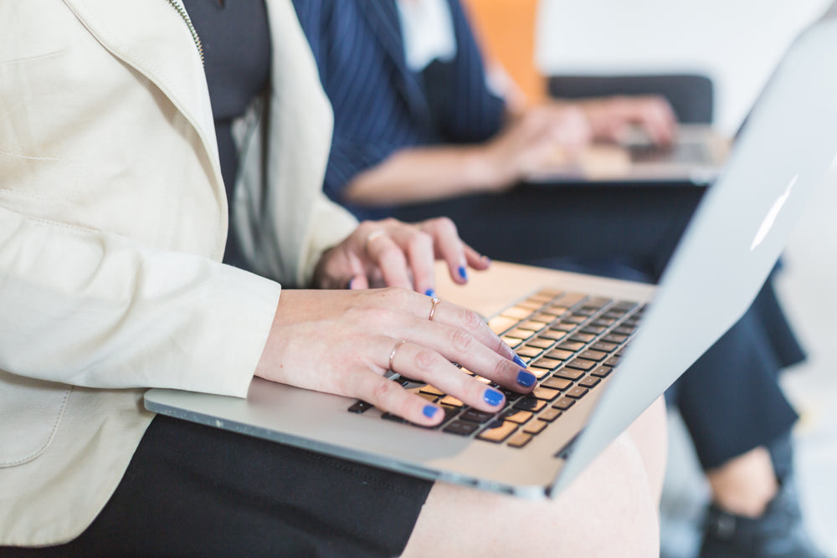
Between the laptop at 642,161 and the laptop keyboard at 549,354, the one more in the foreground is the laptop keyboard.
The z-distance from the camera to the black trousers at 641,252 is 120 centimeters.
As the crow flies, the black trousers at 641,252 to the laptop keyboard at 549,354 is 47 centimeters.
